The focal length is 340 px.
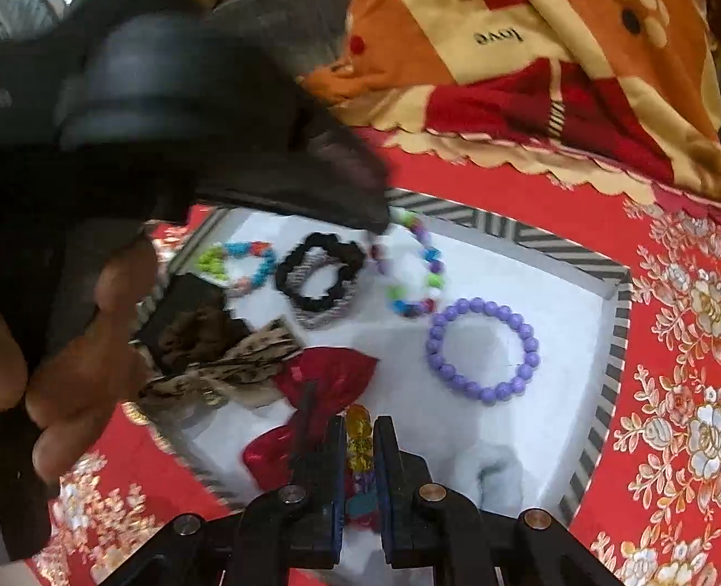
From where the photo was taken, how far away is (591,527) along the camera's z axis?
121 millimetres

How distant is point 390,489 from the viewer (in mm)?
78

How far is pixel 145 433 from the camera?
22.1cm

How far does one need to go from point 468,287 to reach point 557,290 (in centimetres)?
6.2

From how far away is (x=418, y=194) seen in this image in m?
0.227

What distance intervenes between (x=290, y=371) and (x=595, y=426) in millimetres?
178

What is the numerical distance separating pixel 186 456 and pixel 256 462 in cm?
4.6

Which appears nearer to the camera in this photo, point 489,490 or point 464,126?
point 489,490

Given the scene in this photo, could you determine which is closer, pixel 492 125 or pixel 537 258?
pixel 537 258

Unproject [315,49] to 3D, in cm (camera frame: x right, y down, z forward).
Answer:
(-9.0, -52.2, 58.2)

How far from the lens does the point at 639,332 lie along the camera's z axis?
174 millimetres

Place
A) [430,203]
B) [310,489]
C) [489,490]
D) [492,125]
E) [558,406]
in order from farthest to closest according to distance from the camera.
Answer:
[492,125] → [430,203] → [558,406] → [489,490] → [310,489]

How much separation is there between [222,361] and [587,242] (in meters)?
0.276

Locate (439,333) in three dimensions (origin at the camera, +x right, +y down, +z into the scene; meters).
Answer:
(0.047, 0.024, 0.200)

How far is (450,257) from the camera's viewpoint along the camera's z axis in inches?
9.24

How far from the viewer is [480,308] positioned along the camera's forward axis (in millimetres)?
203

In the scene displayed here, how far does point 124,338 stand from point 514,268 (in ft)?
0.727

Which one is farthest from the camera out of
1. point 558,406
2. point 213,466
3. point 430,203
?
point 430,203

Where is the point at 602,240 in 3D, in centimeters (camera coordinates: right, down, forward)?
(19.2, -4.9, 21.9)

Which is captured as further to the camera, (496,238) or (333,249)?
(333,249)

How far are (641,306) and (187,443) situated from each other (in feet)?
1.105

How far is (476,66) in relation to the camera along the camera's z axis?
0.320 metres

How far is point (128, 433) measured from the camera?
0.737 feet
